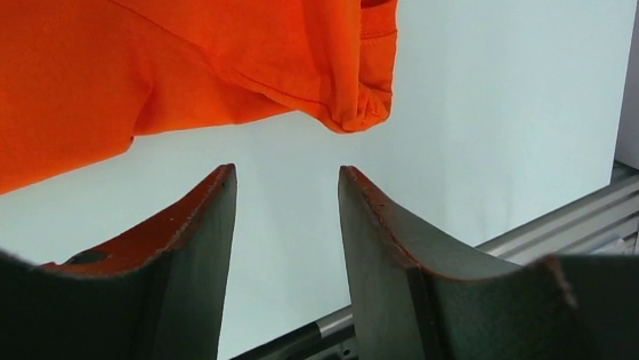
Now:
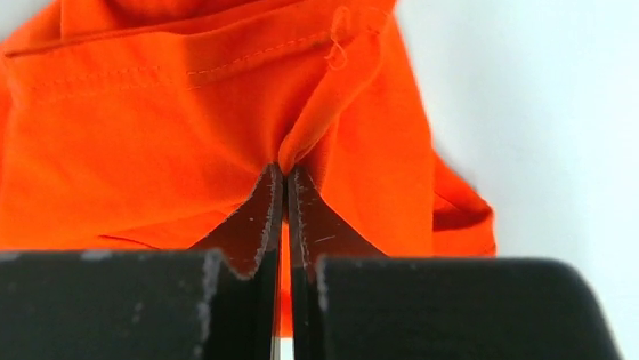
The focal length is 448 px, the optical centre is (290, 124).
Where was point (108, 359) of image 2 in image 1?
on the gripper
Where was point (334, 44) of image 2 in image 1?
out of view
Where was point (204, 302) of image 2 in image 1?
on the gripper
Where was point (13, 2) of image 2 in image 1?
out of view
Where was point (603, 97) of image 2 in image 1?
out of view
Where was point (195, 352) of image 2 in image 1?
on the gripper
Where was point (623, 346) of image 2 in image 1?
[466, 151]
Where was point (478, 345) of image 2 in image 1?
on the gripper
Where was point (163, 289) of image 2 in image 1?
on the gripper
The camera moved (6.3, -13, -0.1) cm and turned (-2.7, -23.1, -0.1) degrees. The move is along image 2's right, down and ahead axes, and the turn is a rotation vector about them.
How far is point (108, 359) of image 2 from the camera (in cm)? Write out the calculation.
Match in image 1: it moves with the camera, so can't triangulate
Depth ≈ 3.0 cm
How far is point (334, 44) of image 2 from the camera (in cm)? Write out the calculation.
Match in image 1: out of view, so can't triangulate
Depth ≈ 15.3 cm
